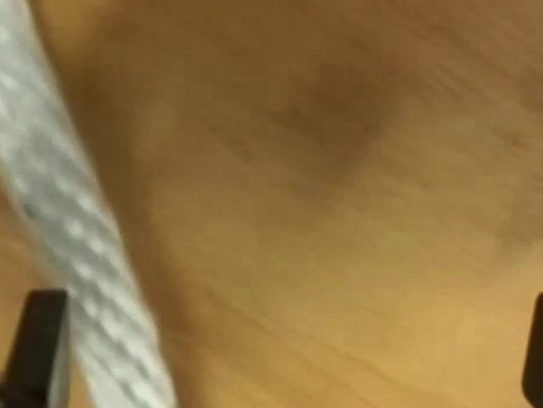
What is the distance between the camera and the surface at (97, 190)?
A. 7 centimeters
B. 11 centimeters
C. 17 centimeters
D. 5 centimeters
C. 17 centimeters
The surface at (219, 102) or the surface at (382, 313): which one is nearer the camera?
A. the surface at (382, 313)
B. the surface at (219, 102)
B. the surface at (219, 102)
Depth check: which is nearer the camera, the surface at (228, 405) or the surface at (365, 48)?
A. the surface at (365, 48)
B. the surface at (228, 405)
A. the surface at (365, 48)
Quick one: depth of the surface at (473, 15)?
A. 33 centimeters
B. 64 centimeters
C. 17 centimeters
C. 17 centimeters
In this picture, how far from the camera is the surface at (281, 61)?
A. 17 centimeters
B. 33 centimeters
A. 17 centimeters
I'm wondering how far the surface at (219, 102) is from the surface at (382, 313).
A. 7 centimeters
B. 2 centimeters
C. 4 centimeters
A. 7 centimeters
